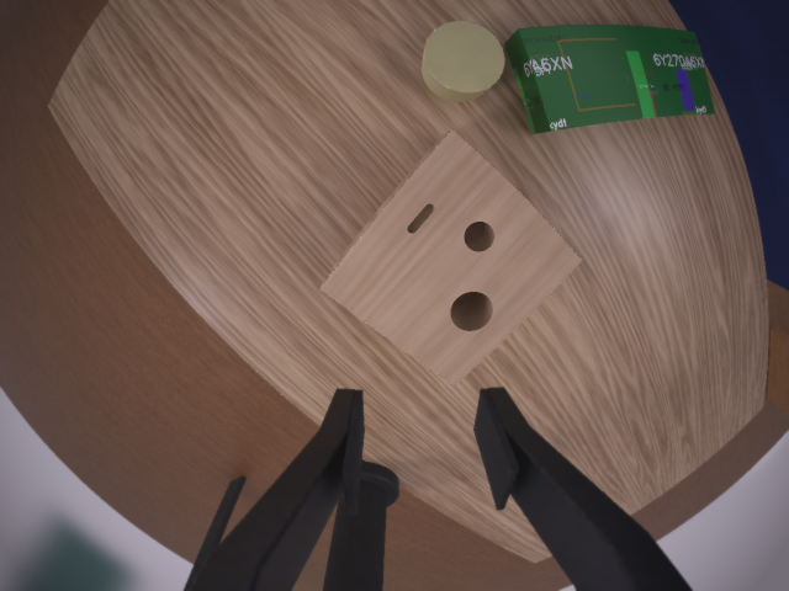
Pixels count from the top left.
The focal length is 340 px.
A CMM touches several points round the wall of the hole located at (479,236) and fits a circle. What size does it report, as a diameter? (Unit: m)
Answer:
0.018
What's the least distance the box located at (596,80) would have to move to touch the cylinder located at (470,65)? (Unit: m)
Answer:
0.017
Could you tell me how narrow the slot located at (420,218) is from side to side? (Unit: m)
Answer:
0.005
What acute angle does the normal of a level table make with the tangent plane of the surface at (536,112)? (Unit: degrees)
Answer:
0
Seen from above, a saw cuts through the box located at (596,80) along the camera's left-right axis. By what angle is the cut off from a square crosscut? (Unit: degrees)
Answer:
68
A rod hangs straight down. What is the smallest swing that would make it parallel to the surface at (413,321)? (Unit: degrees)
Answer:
90
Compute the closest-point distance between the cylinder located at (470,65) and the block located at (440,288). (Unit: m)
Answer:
0.032
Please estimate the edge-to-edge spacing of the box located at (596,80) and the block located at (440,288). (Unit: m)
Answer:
0.055
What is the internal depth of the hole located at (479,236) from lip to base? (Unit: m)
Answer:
0.026
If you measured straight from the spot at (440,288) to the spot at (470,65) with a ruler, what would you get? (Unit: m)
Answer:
0.151
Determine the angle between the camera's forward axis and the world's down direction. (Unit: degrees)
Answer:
22
